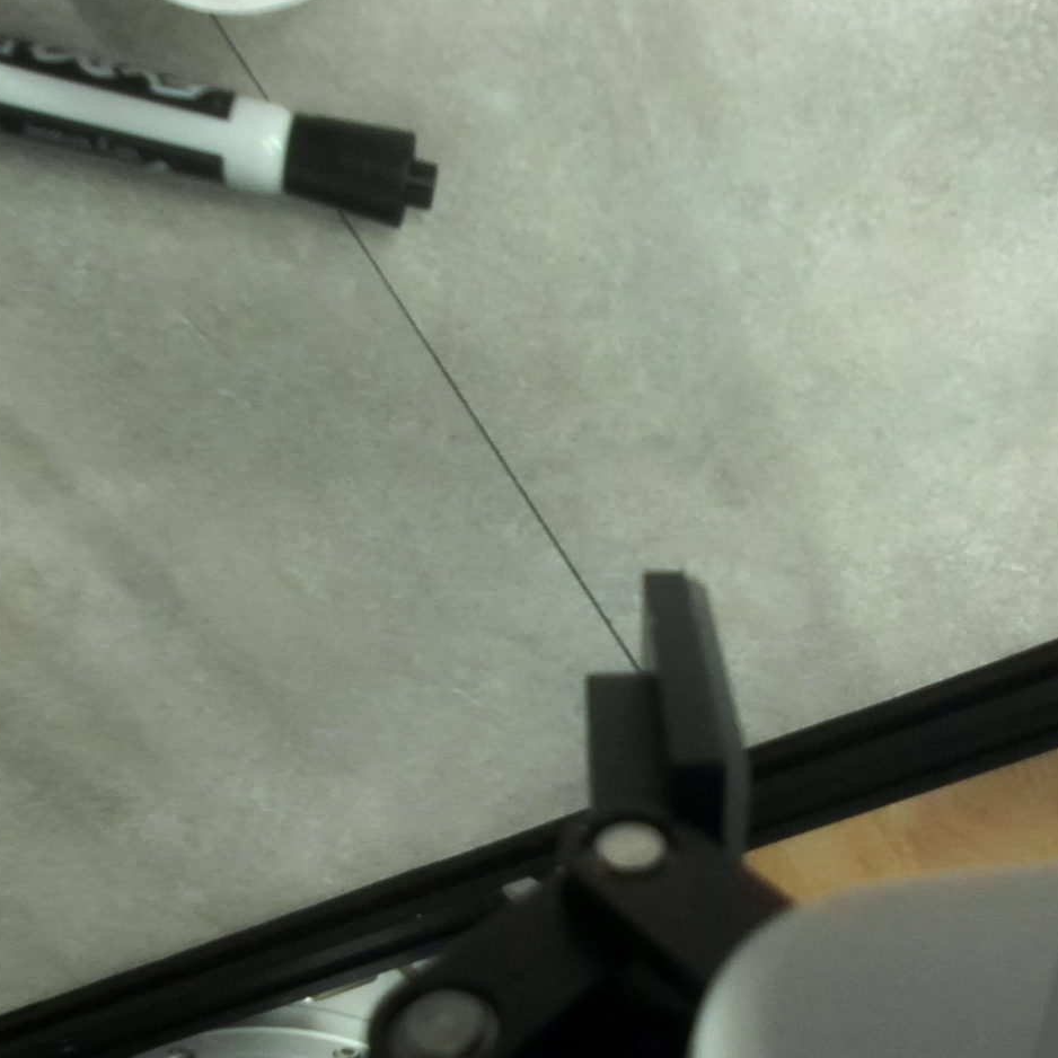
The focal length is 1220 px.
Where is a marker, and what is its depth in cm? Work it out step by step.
Pixel: (96, 112)
Endpoints: (75, 148), (96, 61)
Apparent span = √((96 − 75)² + (148 − 61)²) = 89 px
True span ≈ 1.5 cm
Depth = focal length × true span ÷ apparent span = 1220 × 1.5 ÷ 89 = 20.6 cm
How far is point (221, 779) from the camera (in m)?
0.326
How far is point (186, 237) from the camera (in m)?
0.238
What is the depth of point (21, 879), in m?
0.345
